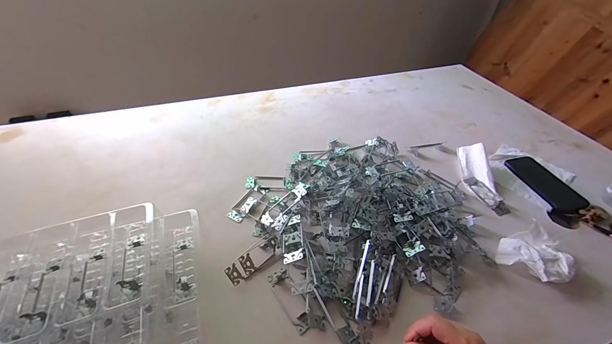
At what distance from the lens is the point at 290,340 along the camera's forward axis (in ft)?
1.311

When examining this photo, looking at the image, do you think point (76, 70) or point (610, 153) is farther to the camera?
point (76, 70)

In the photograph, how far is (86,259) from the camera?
0.408 meters

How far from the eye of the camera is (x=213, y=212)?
1.832 ft

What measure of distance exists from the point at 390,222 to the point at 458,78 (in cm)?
72.3

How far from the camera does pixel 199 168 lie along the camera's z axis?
2.150ft

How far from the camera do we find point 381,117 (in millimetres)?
837

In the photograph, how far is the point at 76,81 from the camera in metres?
1.404

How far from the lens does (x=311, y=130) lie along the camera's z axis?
774 millimetres

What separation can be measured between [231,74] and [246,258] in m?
1.442

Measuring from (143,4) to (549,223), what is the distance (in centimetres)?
180.7

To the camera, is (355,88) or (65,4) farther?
(65,4)

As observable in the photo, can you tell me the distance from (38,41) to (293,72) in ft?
4.470

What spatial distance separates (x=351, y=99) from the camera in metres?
0.888

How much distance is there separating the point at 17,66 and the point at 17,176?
107.2 cm

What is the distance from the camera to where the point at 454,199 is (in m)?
0.577

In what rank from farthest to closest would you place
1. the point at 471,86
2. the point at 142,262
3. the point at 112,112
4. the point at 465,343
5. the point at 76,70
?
the point at 76,70, the point at 471,86, the point at 112,112, the point at 142,262, the point at 465,343

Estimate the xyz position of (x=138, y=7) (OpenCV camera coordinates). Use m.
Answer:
(-0.840, -0.824, 1.386)

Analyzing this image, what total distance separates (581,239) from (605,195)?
137mm

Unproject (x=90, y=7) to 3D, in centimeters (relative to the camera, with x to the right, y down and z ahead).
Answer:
(-101.4, -77.4, 129.8)

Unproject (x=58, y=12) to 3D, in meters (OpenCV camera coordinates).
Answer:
(-1.119, -0.720, 1.248)

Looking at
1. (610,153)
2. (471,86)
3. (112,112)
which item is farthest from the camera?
(471,86)
